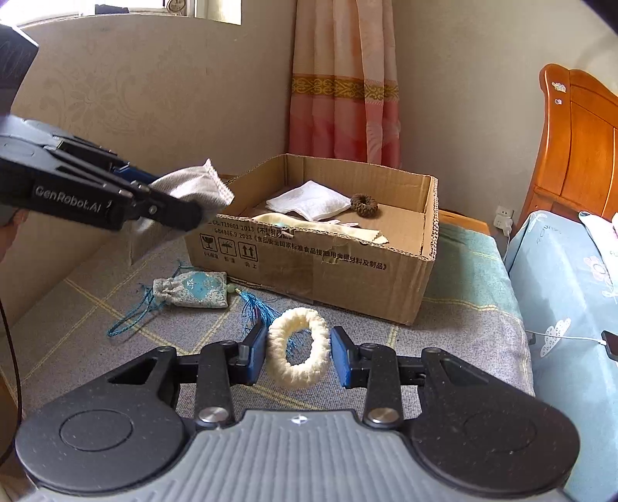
Please tell me the depth of the surface at (321,160) as seen from the camera. Measure in cm. A rough figure will do. Spell it out. Forty-four centimetres.
How far apart, point to point, are the open cardboard box near (386,266) and the grey blanket near (455,328)? Measure in cm. A rough figure will do. Spell it out. Ten centimetres.
I'd like the distance from the camera to the grey blanket near (455,328). Measure in cm. A rough figure will do. Spell it out. Twenty-four centimetres.
